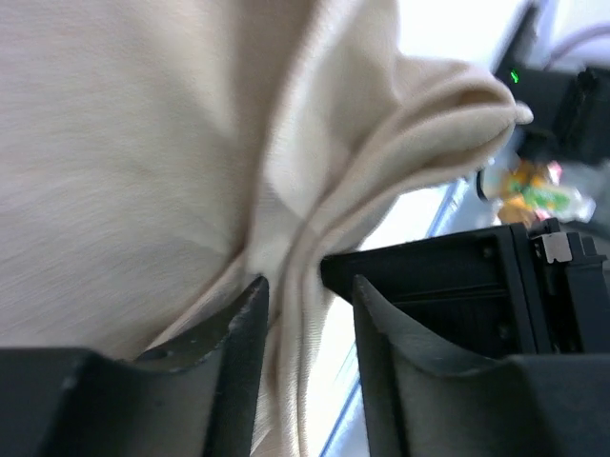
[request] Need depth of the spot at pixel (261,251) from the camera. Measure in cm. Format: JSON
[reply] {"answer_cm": 14.1}
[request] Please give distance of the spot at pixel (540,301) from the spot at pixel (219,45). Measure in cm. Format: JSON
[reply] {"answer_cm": 13.1}
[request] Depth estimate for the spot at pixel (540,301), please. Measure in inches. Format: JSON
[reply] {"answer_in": 5.1}
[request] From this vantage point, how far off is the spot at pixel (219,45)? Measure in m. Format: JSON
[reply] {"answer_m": 0.098}
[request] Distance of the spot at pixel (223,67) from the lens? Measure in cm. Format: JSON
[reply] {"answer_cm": 10.2}
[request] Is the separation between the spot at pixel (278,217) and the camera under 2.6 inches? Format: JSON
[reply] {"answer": false}
